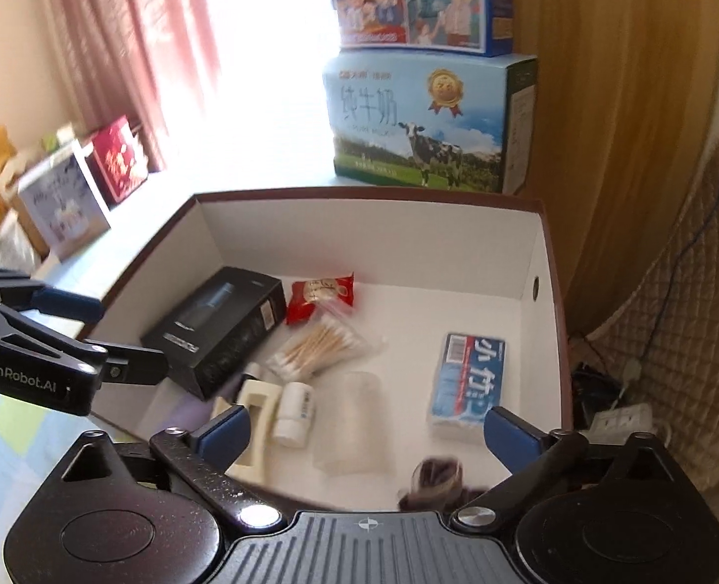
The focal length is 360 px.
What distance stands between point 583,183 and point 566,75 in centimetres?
20.5

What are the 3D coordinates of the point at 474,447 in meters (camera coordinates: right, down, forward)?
(0.088, 0.117, 0.254)

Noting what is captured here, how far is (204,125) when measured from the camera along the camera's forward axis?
1.51m

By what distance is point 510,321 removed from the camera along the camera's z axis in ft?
1.09

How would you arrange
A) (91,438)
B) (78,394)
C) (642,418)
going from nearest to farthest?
(91,438) < (78,394) < (642,418)

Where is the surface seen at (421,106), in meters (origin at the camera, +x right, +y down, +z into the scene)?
(0.073, -0.226, 0.405)

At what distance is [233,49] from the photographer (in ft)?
4.03

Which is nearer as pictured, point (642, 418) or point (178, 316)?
point (178, 316)

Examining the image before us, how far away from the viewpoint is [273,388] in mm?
289

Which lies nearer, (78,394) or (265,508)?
(265,508)

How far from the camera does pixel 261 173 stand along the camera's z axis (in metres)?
0.64

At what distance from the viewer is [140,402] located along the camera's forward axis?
30.2 cm

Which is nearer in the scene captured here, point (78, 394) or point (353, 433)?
point (78, 394)

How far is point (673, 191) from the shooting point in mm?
498

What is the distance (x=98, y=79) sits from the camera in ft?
4.48

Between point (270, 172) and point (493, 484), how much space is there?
59.7 cm

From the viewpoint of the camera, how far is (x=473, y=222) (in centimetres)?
30.0

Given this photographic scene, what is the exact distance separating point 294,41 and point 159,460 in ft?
5.79

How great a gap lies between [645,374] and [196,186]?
0.91m

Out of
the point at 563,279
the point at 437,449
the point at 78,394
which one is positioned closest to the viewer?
the point at 78,394

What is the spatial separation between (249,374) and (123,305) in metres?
0.13

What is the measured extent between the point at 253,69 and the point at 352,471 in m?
1.61

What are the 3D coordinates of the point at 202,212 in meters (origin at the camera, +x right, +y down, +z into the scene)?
(-0.171, -0.089, 0.375)
